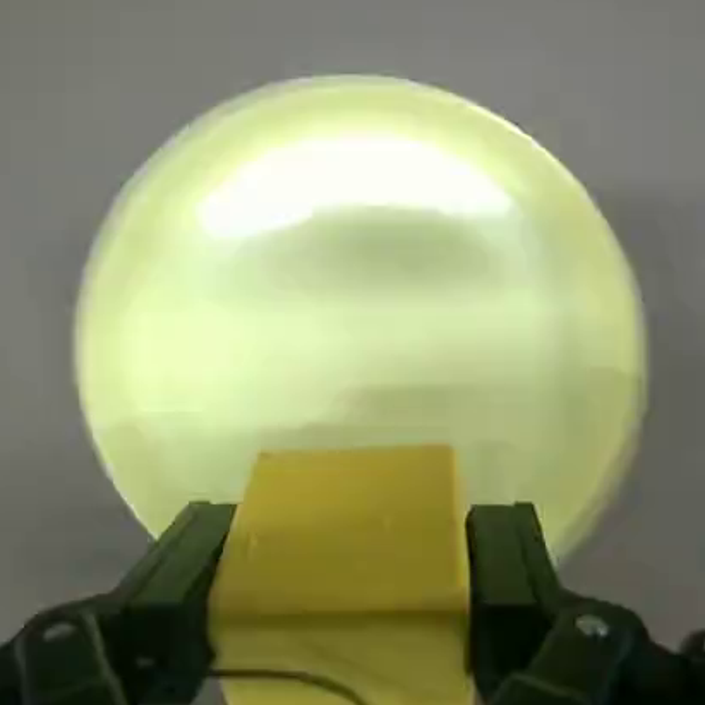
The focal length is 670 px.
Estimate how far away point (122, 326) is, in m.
0.23
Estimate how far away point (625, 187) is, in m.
0.23
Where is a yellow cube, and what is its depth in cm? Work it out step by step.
Location: (347, 554)
Edges: (211, 595), (468, 583)
Size in the image = √((468 − 211)² + (595 − 583)²) = 257 px
Real size ≈ 4.4 cm
Depth = focal length × real size / size in the image = 670 × 4.4 / 257 = 11.5 cm
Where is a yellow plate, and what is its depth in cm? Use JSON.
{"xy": [361, 295], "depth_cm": 23.2}
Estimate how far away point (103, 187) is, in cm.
23.2
